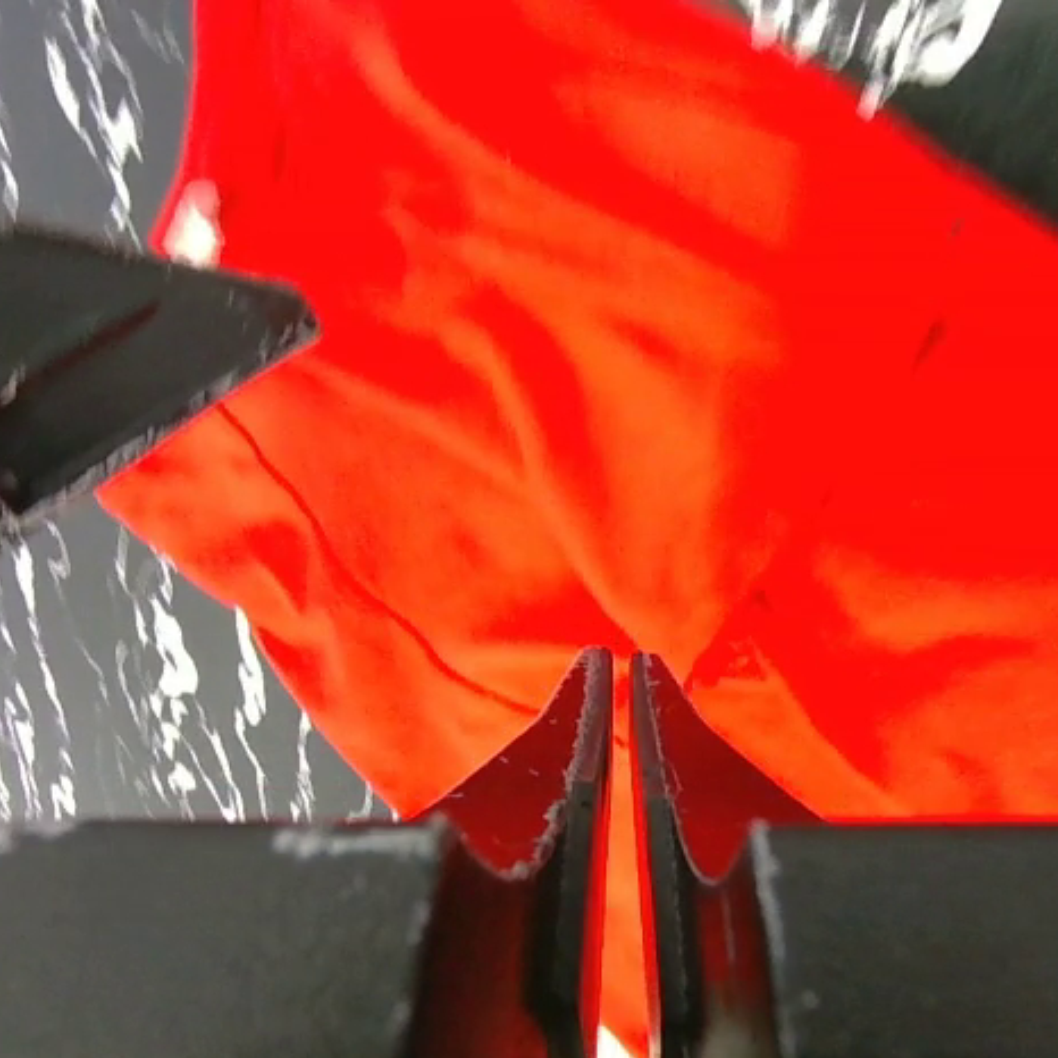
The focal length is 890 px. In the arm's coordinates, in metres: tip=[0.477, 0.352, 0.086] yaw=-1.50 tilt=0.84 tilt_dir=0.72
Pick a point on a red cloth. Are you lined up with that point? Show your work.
Red cloth: pixel (693, 373)
Going straight down, the gripper lands at: (773, 588)
Error right in the image ≈ -0.019 m
Error up in the image ≈ 0.047 m
Image right, in the arm's axes = (cos(yaw), sin(yaw)) = (cos(-1.50), sin(-1.50)) = (0.071, -0.997)
Image up, in the arm's axes = (-sin(yaw), cos(yaw)) = (0.997, 0.071)
Move = error right × image right + error up × image up = -0.019 × (0.071, -0.997) + 0.047 × (0.997, 0.071) = (0.046, 0.022) m
New position = tip + move = (0.477, 0.352) + (0.046, 0.022) = (0.523, 0.374) m
Distance to move = √(0.046² + 0.022²) = 0.051 m
Lined up (within 0.02 m)? 0.051 ≥ 0.02, so no
